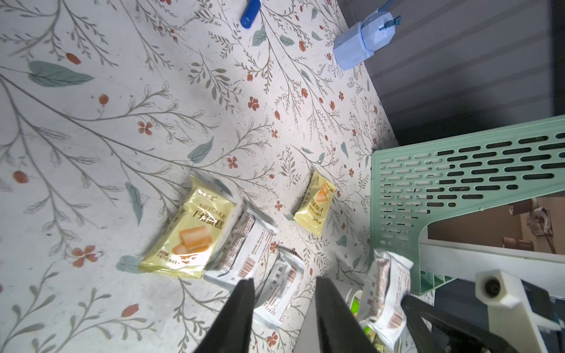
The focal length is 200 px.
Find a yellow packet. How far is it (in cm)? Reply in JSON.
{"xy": [179, 254], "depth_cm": 17.1}
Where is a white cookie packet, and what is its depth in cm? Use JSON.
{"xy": [381, 315], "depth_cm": 18.7}
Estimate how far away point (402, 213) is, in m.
0.385
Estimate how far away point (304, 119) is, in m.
0.316
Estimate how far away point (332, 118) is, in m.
0.366
